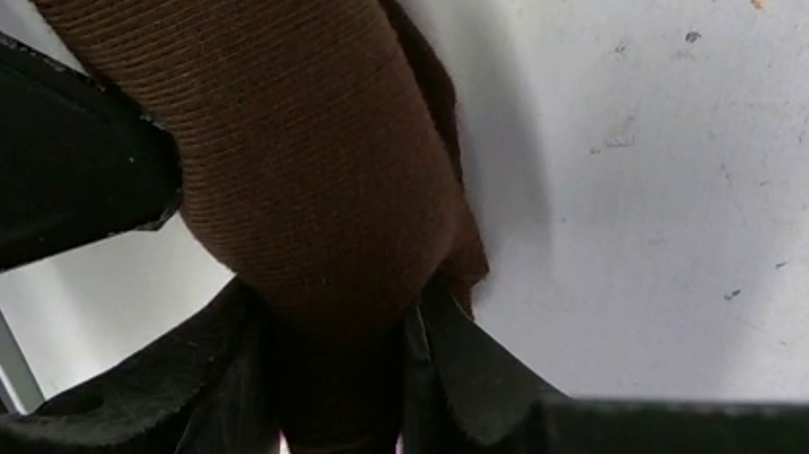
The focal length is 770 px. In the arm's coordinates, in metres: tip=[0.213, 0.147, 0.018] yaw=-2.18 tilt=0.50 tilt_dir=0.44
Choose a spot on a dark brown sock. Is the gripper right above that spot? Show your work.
Dark brown sock: pixel (286, 124)
Spot straight below the gripper: (369, 227)
Error right in the picture ~ 0.008 m (as if seen from straight overhead; perspective puts the point's pixel left of the landing spot)
Error up in the picture ~ 0.050 m
Picture right, in the arm's axes = (cos(yaw), sin(yaw)) = (cos(-2.18), sin(-2.18)) = (-0.572, -0.820)
Picture up, in the arm's axes = (-sin(yaw), cos(yaw)) = (0.820, -0.572)
Move = error right * picture right + error up * picture up = 0.008 * (-0.572, -0.820) + 0.050 * (0.820, -0.572) = (0.036, -0.035) m
Target = tip + move = (0.213, 0.147) + (0.036, -0.035) = (0.249, 0.112) m
Distance to move = sqrt(0.036**2 + (-0.035)**2) = 0.050 m
Lined up (within 0.02 m)? 0.050 >= 0.02, so no
